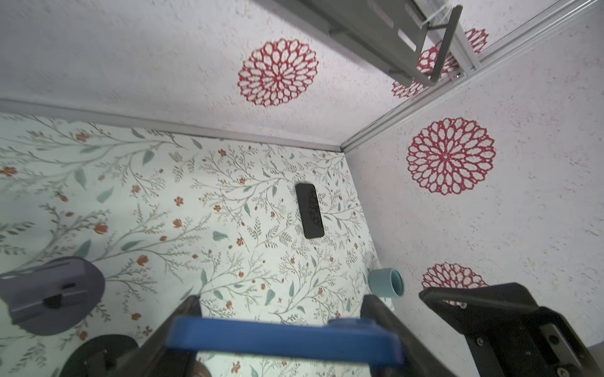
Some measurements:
Operator: The teal cup — how wide is it in reality? (Unit: centimetres)
Robot: 9.5
